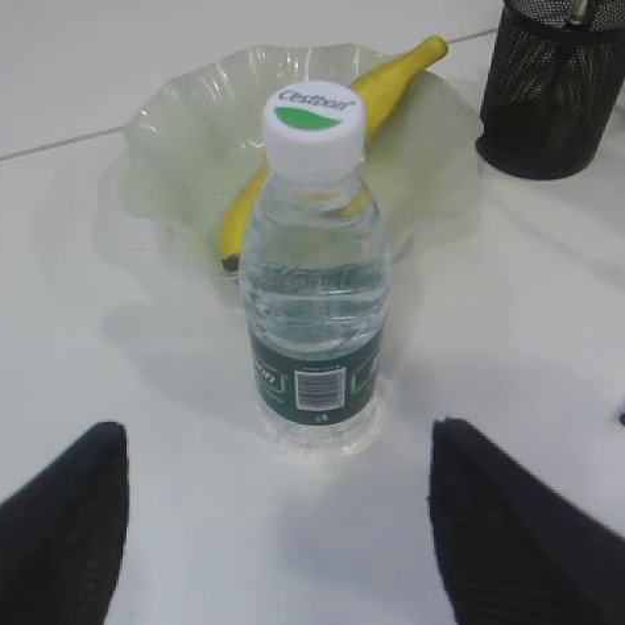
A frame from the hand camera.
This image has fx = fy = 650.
### Move the jaws to point at the banana: how far each way? Reply in plain English.
2.7 in to the right and 1.8 in up in the gripper's frame.

### my fingertips and the pen holder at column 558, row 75, less than 24 in apart?
Yep

### Are you pointing at the bottle closely enough that the miss is under 1 in?
Yep

### Please check if the fingers are aligned to the light green ruffled plate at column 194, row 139 within 1 in.
Nope

### how far forward along the approach axis is the banana relative to the finger tips
Tell me briefly.
13.0 in along the approach axis.

